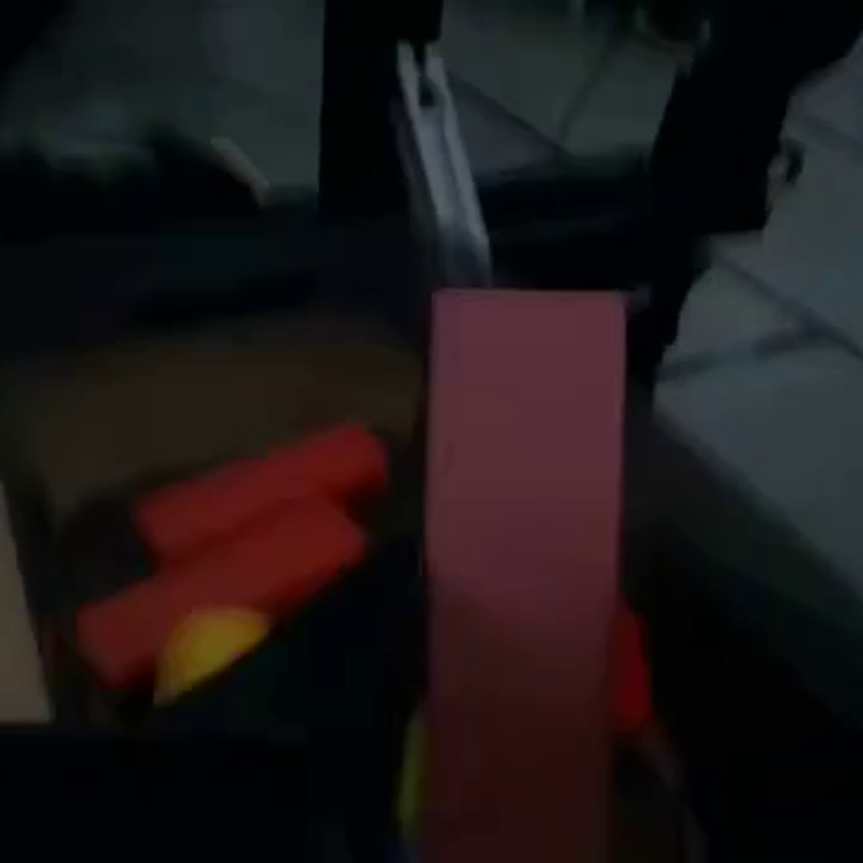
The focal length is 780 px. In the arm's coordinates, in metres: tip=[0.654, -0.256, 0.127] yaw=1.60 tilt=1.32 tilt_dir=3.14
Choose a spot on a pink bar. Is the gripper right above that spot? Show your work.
Pink bar: at (528, 552)
Going straight down, the gripper lands at: (537, 574)
Gap right in the picture ≈ -0.004 m
Gap up in the picture ≈ -0.013 m (measured in the arm's xy plane; from this camera angle, the point appears above the landing spot)
Picture right, in the arm's axes = (cos(yaw), sin(yaw)) = (cos(1.60), sin(1.60)) = (-0.029, 1.000)
Picture up, in the arm's axes = (-sin(yaw), cos(yaw)) = (-1.000, -0.029)
Move = gap right · picture right + gap up · picture up = -0.004 · (-0.029, 1.000) + (-0.013) · (-1.000, -0.029) = (0.013, -0.004) m
Goal = tip + move = (0.654, -0.256) + (0.013, -0.004) = (0.667, -0.260) m
Distance to move = √(0.013² + (-0.004)²) = 0.014 m
Lined up (within 0.02 m)? 0.014 < 0.02, so yes
